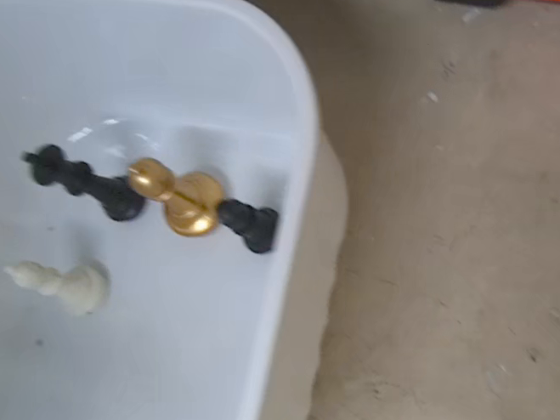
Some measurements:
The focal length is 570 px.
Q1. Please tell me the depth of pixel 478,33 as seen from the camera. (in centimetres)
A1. 23.5 centimeters

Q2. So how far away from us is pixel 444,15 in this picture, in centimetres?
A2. 24.4 centimeters

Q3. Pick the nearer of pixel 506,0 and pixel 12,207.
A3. Pixel 506,0

